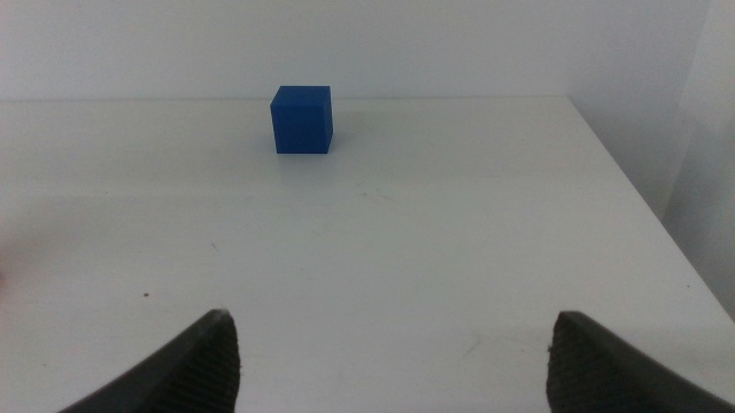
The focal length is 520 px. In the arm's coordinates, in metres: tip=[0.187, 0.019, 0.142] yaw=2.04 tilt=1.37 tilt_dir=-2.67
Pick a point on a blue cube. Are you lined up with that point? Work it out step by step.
Blue cube: at (301, 118)
Going straight down, the gripper lands: below the picture
Offset right in the picture ~ -0.071 m
Offset up in the picture ~ 0.384 m
Picture right, in the arm's axes = (cos(yaw), sin(yaw)) = (cos(2.04), sin(2.04)) = (-0.452, 0.892)
Picture up, in the arm's axes = (-sin(yaw), cos(yaw)) = (-0.892, -0.452)
Move = offset right * picture right + offset up * picture up = -0.071 * (-0.452, 0.892) + 0.384 * (-0.892, -0.452) = (-0.310, -0.237) m
Goal = tip + move = (0.187, 0.019) + (-0.310, -0.237) = (-0.123, -0.218) m
Length of the move = sqrt((-0.310)**2 + (-0.237)**2) = 0.390 m
Lined up (within 0.02 m)? 0.390 >= 0.02, so no
